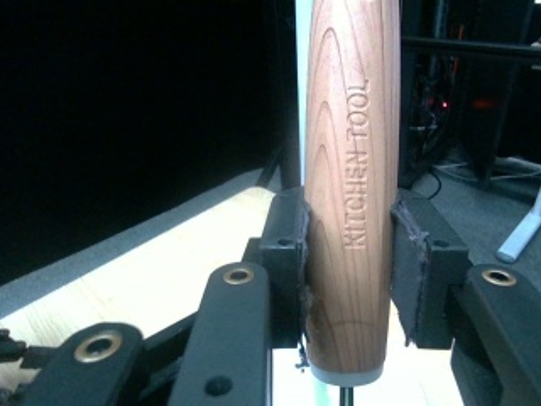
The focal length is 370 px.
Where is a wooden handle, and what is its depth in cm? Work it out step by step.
Pixel: (354, 60)
Edge pixels: (306, 190), (394, 193)
Span in pixels = √((394 − 306)² + (193 − 190)²) = 88 px
Physical span ≈ 2.2 cm
Depth = focal length × physical span ÷ span in pixels = 370 × 2.2 ÷ 88 = 9.3 cm
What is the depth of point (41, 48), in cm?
96.8
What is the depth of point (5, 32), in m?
0.91
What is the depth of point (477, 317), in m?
0.07
